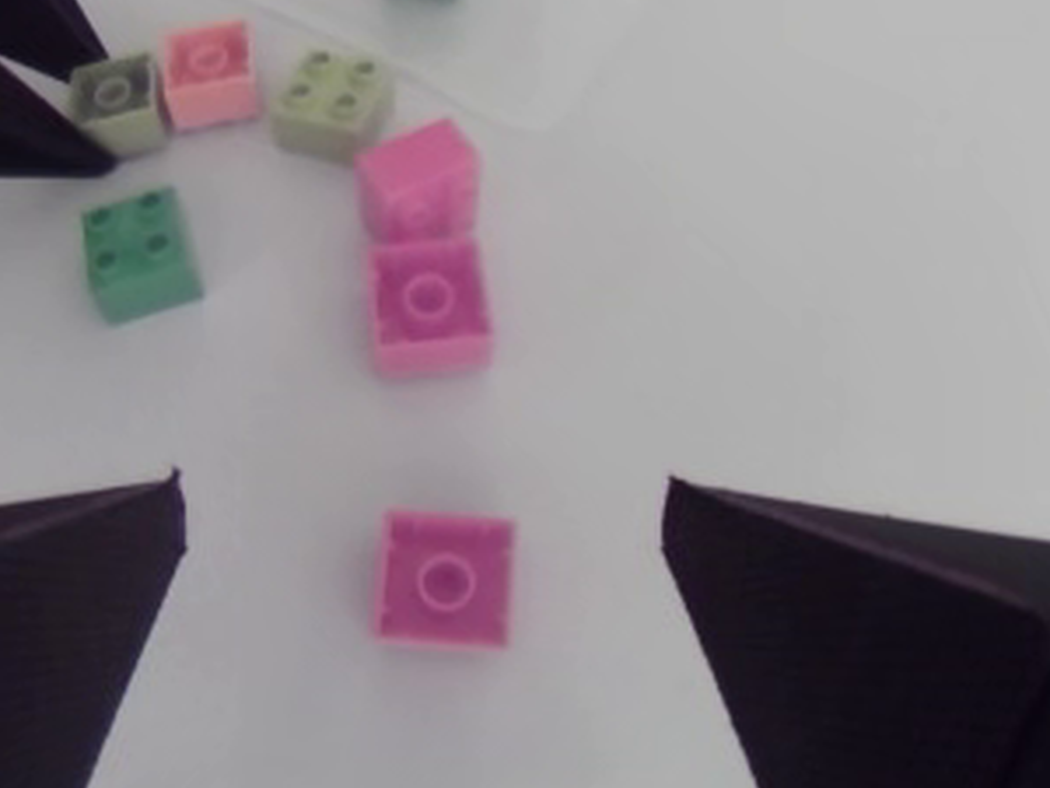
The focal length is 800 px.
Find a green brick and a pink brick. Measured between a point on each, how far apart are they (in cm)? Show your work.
Green brick: pixel (141, 271), depth ≈ 21.8 cm
Pink brick: pixel (446, 551), depth ≈ 18.1 cm
Offset across the image ≈ 11.0 cm
Depth offset = 21.8 - 18.1 = 3.7 cm
Straight-line distance = √(offset across the image² + depth offset²) = √(11.0² + 3.7²) = 11.6 cm
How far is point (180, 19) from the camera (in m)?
0.30
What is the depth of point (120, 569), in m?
0.08
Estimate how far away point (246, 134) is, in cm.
26.9
